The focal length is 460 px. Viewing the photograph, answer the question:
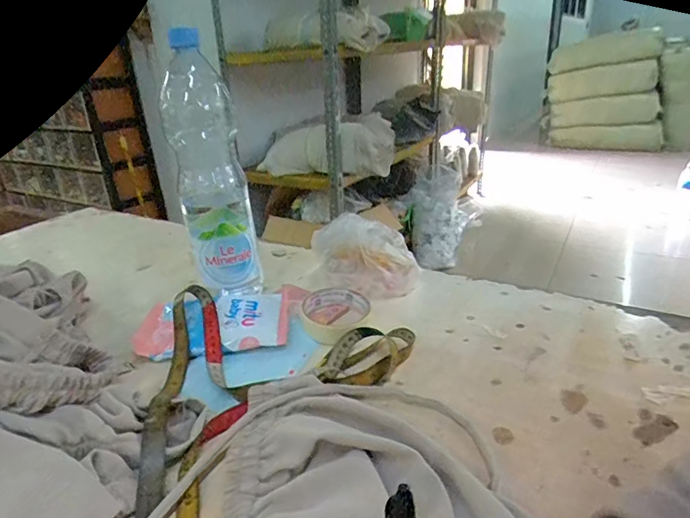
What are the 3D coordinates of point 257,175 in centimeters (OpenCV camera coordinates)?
(-35.7, -34.1, 187.8)

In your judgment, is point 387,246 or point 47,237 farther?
point 47,237

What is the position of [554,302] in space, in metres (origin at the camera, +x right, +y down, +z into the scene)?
(0.258, 0.053, 0.568)

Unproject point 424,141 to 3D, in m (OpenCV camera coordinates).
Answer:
(0.401, -0.596, 2.344)

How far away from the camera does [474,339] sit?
0.52m

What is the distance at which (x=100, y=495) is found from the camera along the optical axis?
1.080ft

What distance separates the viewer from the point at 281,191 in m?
1.84

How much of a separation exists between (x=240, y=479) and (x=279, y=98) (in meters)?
1.58

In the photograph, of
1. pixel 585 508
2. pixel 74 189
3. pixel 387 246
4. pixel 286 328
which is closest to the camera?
pixel 585 508

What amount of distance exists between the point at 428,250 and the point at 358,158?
0.73 metres

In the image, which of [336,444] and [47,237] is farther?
[47,237]

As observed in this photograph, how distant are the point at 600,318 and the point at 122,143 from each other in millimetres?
2045

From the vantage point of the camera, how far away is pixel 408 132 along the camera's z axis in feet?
7.41

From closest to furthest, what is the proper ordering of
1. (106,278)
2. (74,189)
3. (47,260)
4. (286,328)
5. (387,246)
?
(286,328), (387,246), (106,278), (47,260), (74,189)

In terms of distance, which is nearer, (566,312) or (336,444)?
(336,444)

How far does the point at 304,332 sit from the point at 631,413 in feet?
1.09

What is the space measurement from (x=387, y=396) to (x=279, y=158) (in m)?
1.58

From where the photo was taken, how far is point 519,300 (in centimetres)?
58.3

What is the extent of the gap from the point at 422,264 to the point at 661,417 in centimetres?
185.7

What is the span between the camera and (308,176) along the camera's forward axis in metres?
1.71

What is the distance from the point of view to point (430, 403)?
428mm

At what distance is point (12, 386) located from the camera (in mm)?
392

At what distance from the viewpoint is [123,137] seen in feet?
6.64
